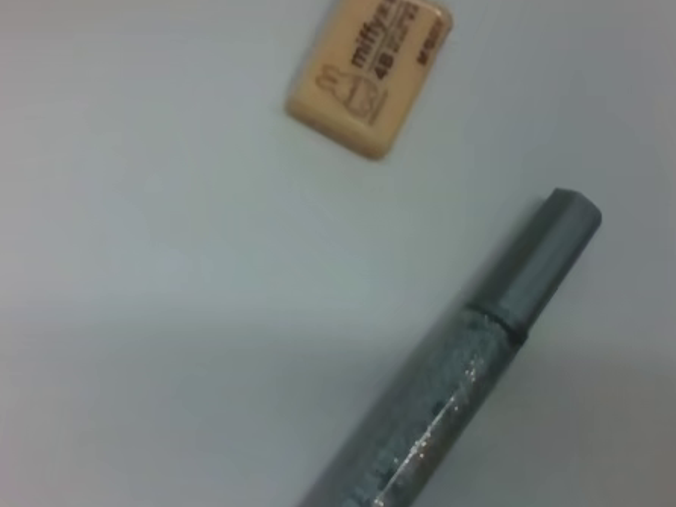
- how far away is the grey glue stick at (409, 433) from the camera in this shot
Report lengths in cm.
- 17.0 cm.
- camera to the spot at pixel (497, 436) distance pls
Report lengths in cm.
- 18.6 cm.
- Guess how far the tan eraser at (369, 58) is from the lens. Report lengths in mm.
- 179 mm.
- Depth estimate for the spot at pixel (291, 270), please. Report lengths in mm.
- 181 mm.
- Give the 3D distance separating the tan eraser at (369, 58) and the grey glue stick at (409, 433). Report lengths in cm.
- 7.2 cm.
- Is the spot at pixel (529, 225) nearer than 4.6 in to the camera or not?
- No.
